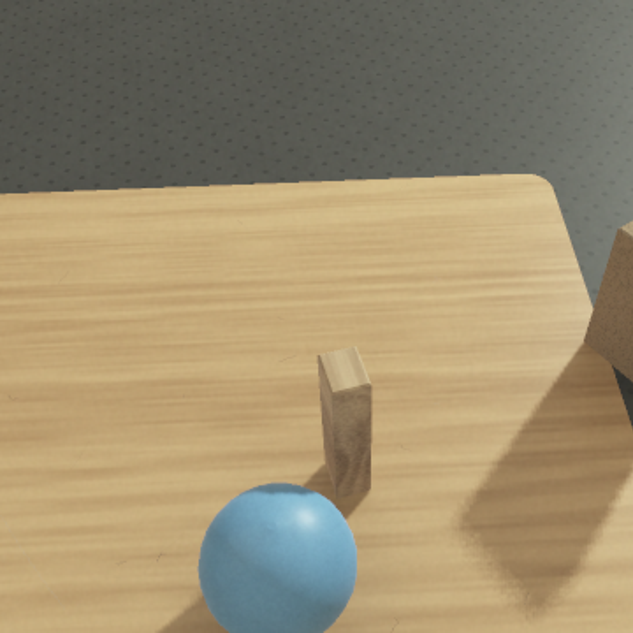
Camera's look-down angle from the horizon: 48 deg
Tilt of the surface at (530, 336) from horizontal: 0 deg
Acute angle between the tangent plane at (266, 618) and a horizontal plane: 63 deg
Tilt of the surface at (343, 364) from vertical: 90 deg
